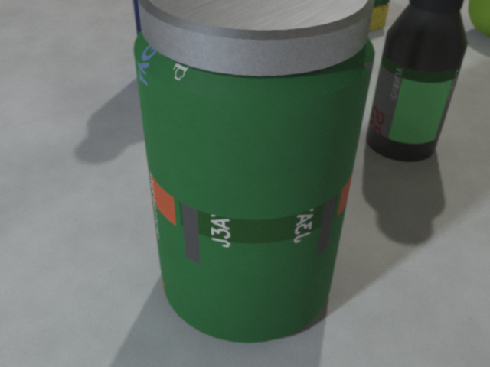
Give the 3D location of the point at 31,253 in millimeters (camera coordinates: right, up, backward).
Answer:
(-113, -37, -276)

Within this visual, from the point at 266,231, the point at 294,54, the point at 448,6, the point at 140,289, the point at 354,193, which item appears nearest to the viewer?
the point at 294,54

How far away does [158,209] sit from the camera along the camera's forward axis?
208mm

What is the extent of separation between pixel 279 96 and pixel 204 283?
0.298ft

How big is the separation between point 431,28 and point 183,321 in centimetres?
21.1

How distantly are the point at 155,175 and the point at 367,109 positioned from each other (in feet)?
0.804

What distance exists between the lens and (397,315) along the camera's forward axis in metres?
0.250

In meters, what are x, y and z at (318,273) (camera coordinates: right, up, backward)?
(0.031, -0.038, -0.218)

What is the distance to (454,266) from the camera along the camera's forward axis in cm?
27.5

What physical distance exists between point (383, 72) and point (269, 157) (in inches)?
7.45

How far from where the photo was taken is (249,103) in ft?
0.502

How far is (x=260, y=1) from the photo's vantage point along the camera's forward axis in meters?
0.161

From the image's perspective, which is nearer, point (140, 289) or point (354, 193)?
point (140, 289)

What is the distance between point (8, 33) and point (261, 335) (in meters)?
0.412

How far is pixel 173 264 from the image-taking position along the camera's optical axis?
0.715ft

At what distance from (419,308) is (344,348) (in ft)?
0.152

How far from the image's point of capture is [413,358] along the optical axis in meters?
0.232

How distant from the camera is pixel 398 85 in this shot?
1.042 ft

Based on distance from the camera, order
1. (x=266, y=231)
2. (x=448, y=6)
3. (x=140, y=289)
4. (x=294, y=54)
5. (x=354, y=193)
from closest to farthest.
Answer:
(x=294, y=54) → (x=266, y=231) → (x=140, y=289) → (x=448, y=6) → (x=354, y=193)

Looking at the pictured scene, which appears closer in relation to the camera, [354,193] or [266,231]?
[266,231]

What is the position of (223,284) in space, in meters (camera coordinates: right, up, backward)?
(-0.009, -0.040, -0.207)

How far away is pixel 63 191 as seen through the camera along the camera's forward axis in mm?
316
